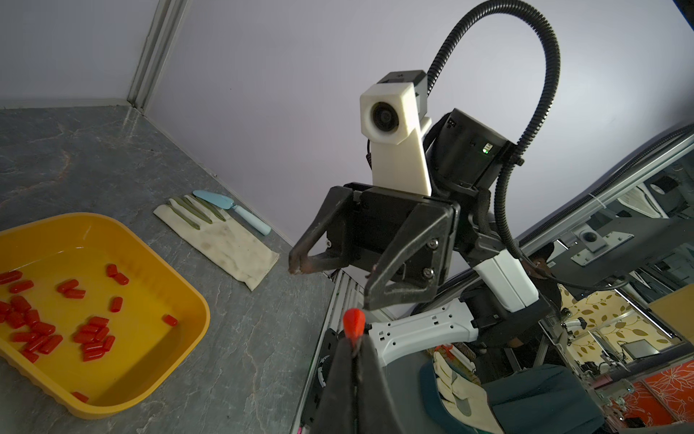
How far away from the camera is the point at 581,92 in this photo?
1.759ft

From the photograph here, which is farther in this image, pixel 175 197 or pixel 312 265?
pixel 175 197

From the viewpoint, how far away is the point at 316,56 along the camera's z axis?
57.9 cm

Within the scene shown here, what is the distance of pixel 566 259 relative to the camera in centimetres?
65.0

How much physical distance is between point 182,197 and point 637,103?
1.02 meters

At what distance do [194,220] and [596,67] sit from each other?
913 mm

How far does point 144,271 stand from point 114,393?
153 mm

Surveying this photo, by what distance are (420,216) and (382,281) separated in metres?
0.05

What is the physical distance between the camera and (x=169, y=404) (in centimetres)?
33.4

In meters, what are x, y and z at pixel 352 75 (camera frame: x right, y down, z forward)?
(0.005, -0.310, 0.583)

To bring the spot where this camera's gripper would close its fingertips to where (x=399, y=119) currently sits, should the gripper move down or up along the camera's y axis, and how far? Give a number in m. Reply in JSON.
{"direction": "up", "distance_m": 0.101}

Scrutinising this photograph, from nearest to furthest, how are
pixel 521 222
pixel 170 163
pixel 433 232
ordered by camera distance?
pixel 433 232 → pixel 170 163 → pixel 521 222

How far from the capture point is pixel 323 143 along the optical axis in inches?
25.51

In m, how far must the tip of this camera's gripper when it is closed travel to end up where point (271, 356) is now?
0.46

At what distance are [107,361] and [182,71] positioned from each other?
0.62m

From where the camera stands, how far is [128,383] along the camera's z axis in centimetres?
31.7

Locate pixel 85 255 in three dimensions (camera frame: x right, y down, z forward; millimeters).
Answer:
(-401, 59, 368)

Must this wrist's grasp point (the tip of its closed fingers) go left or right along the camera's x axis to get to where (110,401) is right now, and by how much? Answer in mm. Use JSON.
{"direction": "left", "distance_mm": 293}

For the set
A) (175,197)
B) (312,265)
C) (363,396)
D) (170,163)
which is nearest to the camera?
(363,396)

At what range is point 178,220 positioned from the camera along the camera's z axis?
504 millimetres

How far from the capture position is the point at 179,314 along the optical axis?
1.294 feet

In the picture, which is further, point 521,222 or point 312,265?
point 521,222

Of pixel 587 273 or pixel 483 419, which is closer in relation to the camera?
pixel 587 273

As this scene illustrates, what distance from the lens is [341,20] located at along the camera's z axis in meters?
0.55

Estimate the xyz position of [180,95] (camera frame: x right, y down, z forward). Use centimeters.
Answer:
(-45.1, -29.5, 64.7)

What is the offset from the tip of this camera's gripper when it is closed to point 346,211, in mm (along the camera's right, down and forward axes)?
(-3, -52, 81)

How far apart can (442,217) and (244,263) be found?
51.3cm
